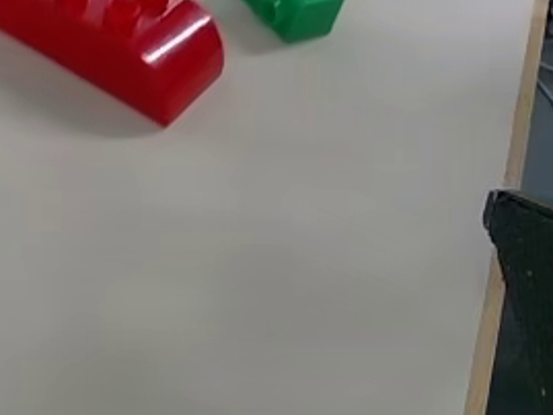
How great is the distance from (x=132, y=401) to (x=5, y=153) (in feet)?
0.24

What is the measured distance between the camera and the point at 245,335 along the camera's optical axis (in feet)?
0.56

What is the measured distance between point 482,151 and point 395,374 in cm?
8.7

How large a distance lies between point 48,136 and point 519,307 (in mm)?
131

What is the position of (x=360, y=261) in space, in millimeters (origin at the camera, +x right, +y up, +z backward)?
(19, -12, -194)

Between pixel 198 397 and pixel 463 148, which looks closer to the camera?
pixel 198 397

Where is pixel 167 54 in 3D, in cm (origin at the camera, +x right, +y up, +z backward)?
(-2.9, 4.0, -21.0)

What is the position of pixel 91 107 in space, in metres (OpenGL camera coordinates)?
(-0.049, 0.026, -0.208)

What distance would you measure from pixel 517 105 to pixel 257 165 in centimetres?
9.5

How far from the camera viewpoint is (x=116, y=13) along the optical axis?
20.3 cm

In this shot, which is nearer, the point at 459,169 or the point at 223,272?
the point at 223,272

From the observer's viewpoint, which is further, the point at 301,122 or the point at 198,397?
the point at 301,122

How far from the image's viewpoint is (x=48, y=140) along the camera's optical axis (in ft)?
0.64

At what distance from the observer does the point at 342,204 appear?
0.675 feet

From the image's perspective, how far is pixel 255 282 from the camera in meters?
0.18

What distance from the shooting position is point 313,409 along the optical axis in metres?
0.16

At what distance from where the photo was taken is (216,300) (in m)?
0.17

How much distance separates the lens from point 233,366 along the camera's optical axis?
16.5 cm

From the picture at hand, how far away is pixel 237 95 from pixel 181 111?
19 mm

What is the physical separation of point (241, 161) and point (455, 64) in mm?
93

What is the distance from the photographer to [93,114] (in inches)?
8.12
